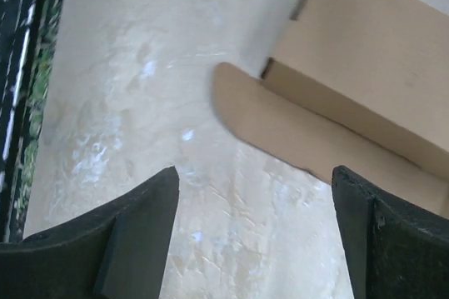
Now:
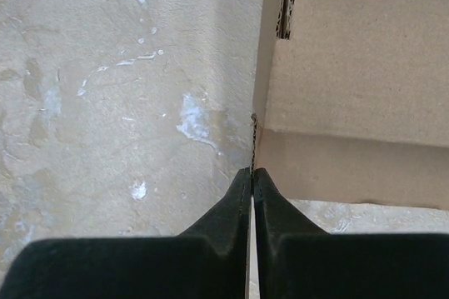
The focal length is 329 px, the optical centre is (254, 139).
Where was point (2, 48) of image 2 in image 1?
[132, 34]
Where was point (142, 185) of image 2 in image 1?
[191, 131]
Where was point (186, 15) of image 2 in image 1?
[241, 37]
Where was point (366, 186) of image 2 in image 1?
[338, 157]
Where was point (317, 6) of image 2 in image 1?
[318, 21]
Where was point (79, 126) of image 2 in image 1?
[162, 85]
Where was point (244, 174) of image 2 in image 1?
on the gripper
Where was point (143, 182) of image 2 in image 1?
[192, 130]
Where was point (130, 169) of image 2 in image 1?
[185, 119]
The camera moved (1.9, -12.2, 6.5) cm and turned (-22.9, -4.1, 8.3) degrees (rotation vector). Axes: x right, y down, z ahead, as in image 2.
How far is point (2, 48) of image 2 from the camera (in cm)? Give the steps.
Same point in image 1: (132, 34)
Lens distortion: small
With the camera's turn undone = (132, 34) rotated by (22.9, 4.1, -8.3) degrees = (106, -112)
Disparity in y = -112 - 48 = -160 px
Pixels from centre = -112 - 139 = -251 px
Depth = (focal length * move down - pixels from centre * move ahead) / disparity = (329 * (-12.2) - (-251) * 6.5) / (-160) = (-4013.8 - (-1631.5)) / (-160) = -2382.3 / (-160) = 14.9 cm
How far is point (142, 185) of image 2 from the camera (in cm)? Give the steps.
Same point in image 1: (191, 131)
Lens distortion: small
With the camera's turn undone = (191, 131) rotated by (22.9, 4.1, -8.3) degrees = (200, 1)
Disparity in y = 1 - 185 = -184 px
Pixels from centre = 1 - 139 = -138 px
Depth = (focal length * move down - pixels from centre * move ahead) / disparity = (329 * (-12.2) - (-138) * 6.5) / (-184) = (-4013.8 - (-897)) / (-184) = -3116.8 / (-184) = 16.9 cm
